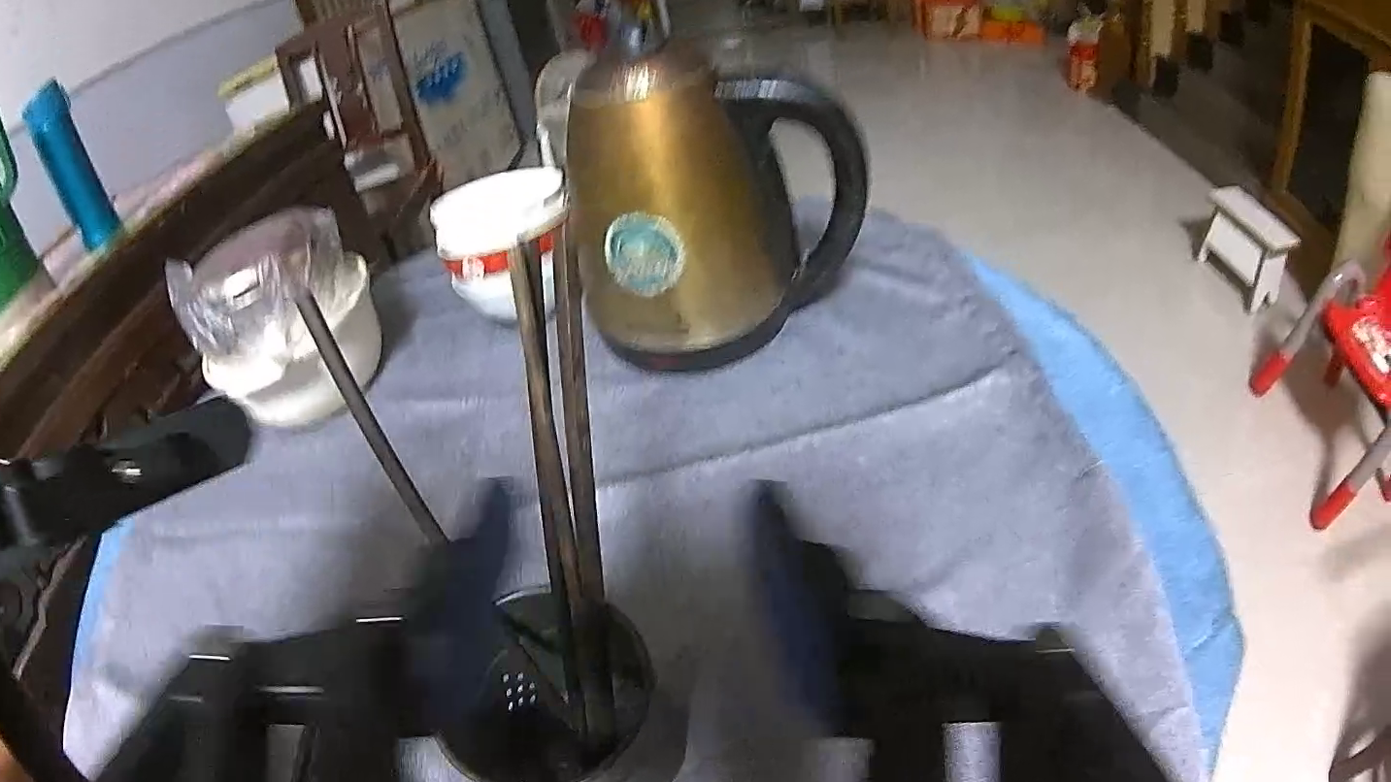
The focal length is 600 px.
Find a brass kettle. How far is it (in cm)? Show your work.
Position in the image: (694, 270)
Endpoints: (573, 218), (867, 184)
Span in the image = √((867 − 573)² + (218 − 184)²) = 296 px
Physical span ≈ 19.7 cm
Depth = focal length × physical span ÷ span in the image = 600 × 19.7 ÷ 296 = 39.9 cm
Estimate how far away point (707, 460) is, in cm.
36.1
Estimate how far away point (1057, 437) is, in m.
0.285
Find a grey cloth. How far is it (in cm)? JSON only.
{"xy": [905, 414], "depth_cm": 34.7}
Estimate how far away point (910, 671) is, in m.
0.066
